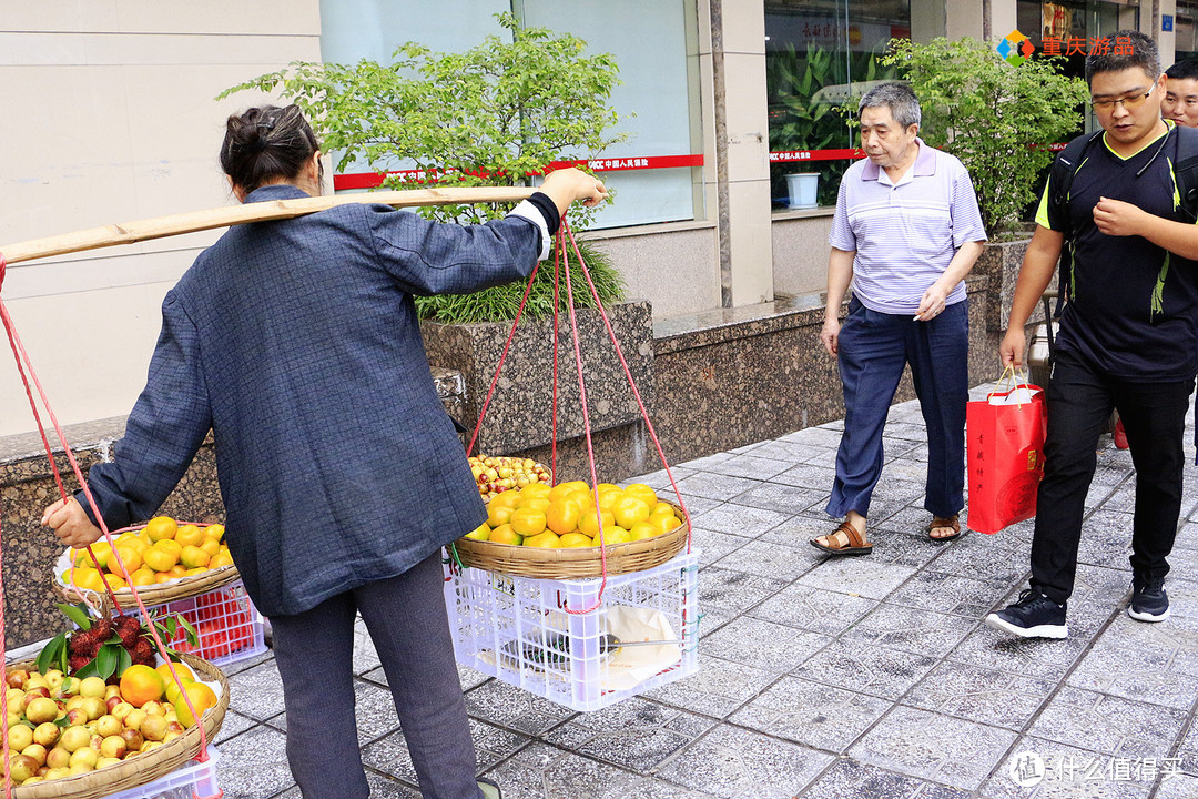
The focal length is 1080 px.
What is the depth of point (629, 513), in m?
2.992
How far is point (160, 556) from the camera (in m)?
3.826
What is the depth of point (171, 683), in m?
2.605
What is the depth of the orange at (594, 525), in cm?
296.5
